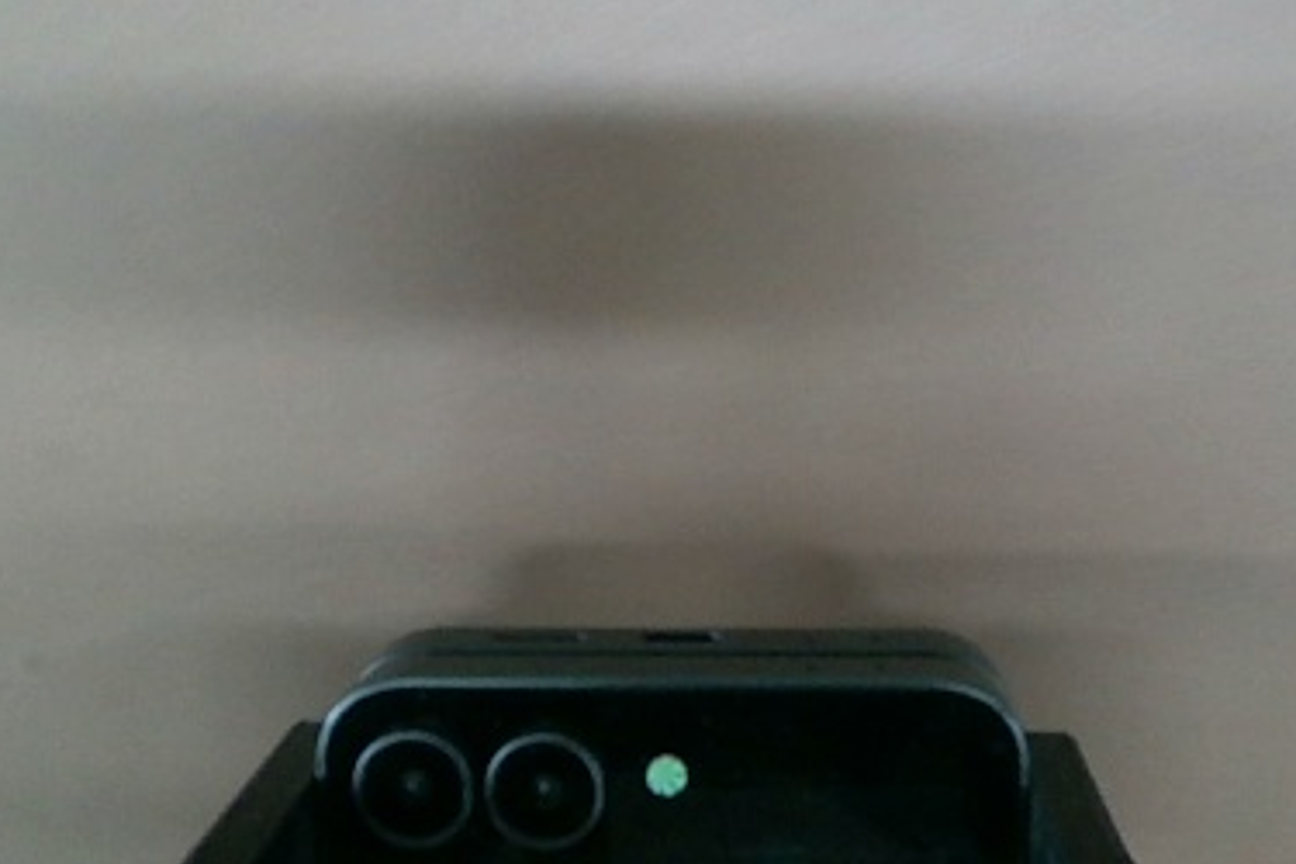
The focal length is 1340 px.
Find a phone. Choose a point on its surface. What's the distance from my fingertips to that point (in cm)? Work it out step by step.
Where the fingertips would meet: at (683, 777), depth: about 16.4 cm
Phone: at (630, 858), depth: about 13.2 cm
Ahead = object depth - fingertip depth = 13.2 - 16.4 = -3.2 cm
Right of the fingertips: about -0.3 cm
Down from the fingertips: about -0.4 cm
Distance = sqrt(ahead^2 + right^2 + down^2) = sqrt((-3.2)^2 + (-0.3)^2 + (-0.4)^2) = 3.2 cm
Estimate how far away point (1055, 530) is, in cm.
19.1
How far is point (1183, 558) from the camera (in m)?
0.19
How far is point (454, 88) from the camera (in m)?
0.18
